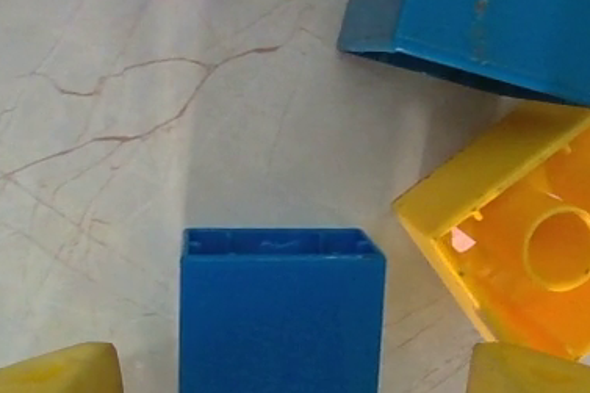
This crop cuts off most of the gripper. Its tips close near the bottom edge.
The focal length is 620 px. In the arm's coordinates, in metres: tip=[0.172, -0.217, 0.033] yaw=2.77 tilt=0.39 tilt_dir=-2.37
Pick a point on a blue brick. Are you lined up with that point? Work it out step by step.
Blue brick: pixel (280, 354)
Where the gripper would land: (292, 369)
Gap right in the picture ≈ -0.002 m
Gap up in the picture ≈ 0.002 m
Picture right, in the arm's axes = (cos(yaw), sin(yaw)) = (cos(2.77), sin(2.77)) = (-0.932, 0.363)
Picture up, in the arm's axes = (-sin(yaw), cos(yaw)) = (-0.363, -0.932)
Move = gap right × picture right + gap up × picture up = -0.002 × (-0.932, 0.363) + 0.002 × (-0.363, -0.932) = (0.001, -0.003) m
Target = tip + move = (0.172, -0.217) + (0.001, -0.003) = (0.173, -0.220) m
Distance to move = √(0.001² + (-0.003)²) = 0.003 m
Lined up (within 0.02 m)? 0.003 < 0.02, so yes
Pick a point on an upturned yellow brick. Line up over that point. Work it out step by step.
Upturned yellow brick: pixel (589, 213)
Where the gripper would land: (292, 369)
Gap right in the picture ≈ 0.045 m
Gap up in the picture ≈ 0.024 m
Picture right, in the arm's axes = (cos(yaw), sin(yaw)) = (cos(2.77), sin(2.77)) = (-0.932, 0.363)
Picture up, in the arm's axes = (-sin(yaw), cos(yaw)) = (-0.363, -0.932)
Move = gap right × picture right + gap up × picture up = 0.045 × (-0.932, 0.363) + 0.024 × (-0.363, -0.932) = (-0.051, -0.006) m
Target = tip + move = (0.172, -0.217) + (-0.051, -0.006) = (0.121, -0.223) m
Distance to move = √((-0.051)² + (-0.006)²) = 0.051 m
Lined up before the move (within 0.02 m)? 0.051 ≥ 0.02, so no
